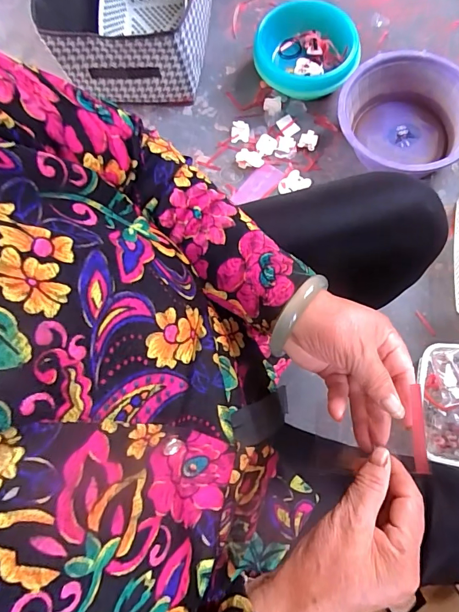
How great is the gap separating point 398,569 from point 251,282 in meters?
0.21

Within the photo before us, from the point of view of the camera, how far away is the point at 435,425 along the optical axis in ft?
2.10

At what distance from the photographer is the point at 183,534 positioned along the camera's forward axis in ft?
0.80

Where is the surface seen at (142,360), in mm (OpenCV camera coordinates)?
(-43, 28, 233)

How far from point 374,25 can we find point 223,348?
3.445 feet

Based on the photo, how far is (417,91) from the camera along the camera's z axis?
0.82 meters

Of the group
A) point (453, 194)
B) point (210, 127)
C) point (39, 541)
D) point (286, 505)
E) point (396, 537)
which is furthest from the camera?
point (210, 127)

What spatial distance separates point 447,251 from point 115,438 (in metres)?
0.79

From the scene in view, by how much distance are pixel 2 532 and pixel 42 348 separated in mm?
68

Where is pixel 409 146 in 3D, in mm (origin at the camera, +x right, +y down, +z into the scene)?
(423, -371, 831)

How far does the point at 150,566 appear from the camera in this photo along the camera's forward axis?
0.22 m

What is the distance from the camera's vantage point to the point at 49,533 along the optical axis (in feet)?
0.62

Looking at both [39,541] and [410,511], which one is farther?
[410,511]

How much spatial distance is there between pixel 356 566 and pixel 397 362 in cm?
13.5

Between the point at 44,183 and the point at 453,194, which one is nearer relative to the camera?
the point at 44,183

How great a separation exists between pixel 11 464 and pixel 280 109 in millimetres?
937

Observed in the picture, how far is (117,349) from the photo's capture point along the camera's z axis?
0.22 m

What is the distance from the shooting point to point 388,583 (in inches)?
9.42

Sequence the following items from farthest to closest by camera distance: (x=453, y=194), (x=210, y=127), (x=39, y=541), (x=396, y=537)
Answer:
(x=210, y=127) → (x=453, y=194) → (x=396, y=537) → (x=39, y=541)

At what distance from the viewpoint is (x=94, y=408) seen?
21.1 cm

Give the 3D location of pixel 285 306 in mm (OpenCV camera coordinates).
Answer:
(47, -2, 305)

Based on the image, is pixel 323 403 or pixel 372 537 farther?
pixel 323 403

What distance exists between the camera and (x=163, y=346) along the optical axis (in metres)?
0.24
